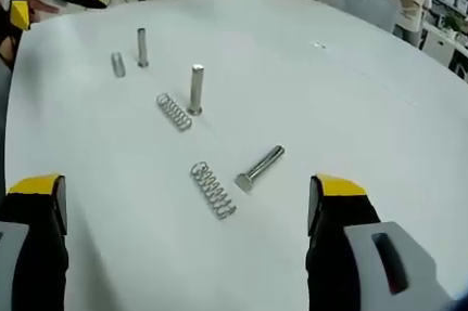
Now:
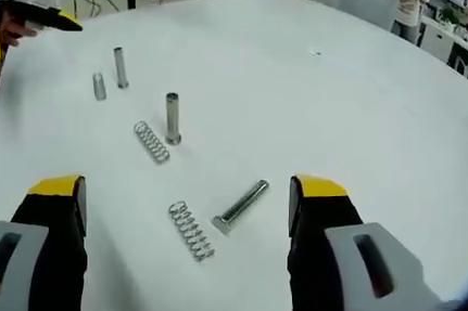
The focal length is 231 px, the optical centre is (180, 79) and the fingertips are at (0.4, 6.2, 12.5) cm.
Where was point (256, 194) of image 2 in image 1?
[275, 157]
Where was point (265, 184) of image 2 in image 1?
[281, 150]
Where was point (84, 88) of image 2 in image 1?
[103, 66]
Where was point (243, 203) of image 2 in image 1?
[264, 162]
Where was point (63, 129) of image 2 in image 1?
[85, 102]
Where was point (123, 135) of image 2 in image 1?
[145, 108]
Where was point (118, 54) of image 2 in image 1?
[141, 35]
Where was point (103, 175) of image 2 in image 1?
[126, 143]
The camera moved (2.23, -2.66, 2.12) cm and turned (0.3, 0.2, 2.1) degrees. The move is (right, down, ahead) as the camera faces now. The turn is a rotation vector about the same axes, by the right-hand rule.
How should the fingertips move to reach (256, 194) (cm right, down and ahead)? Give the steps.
Match in image 1: (275, 157)
Lens distortion: too large to triangulate
Depth ≈ 16.9 cm
Right of the camera ≈ 6.5 cm
Down from the camera ≈ 9.7 cm
From the fingertips = (right, down, depth) - fingertips = (6.5, 9.7, 16.9) - (0.4, 6.2, 12.5) = (6.1, 3.5, 4.4) cm
Is that point where the fingertips would close? no
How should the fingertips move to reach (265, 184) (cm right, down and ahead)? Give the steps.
Match in image 1: (281, 150)
Lens distortion: too large to triangulate
Depth ≈ 17.6 cm
Right of the camera ≈ 7.4 cm
Down from the camera ≈ 9.2 cm
From the fingertips = (right, down, depth) - fingertips = (7.4, 9.2, 17.6) - (0.4, 6.2, 12.5) = (7.0, 3.0, 5.1) cm
Is that point where the fingertips would close? no
